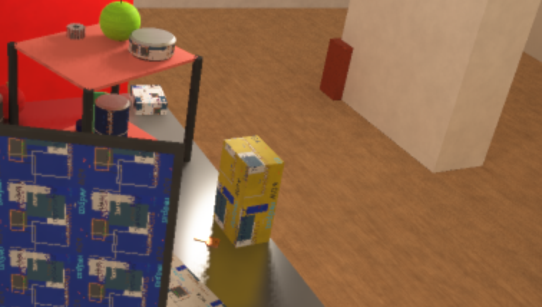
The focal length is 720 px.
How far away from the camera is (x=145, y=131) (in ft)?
4.955

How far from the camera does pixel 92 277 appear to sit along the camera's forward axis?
2.325 feet

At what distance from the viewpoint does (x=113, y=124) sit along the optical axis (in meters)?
1.321

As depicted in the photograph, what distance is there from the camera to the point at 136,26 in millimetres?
1320

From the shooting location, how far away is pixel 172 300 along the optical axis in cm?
107.9

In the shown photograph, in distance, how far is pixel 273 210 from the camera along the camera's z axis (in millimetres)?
1214

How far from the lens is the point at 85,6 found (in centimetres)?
172.0

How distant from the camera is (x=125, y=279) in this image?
0.712 meters
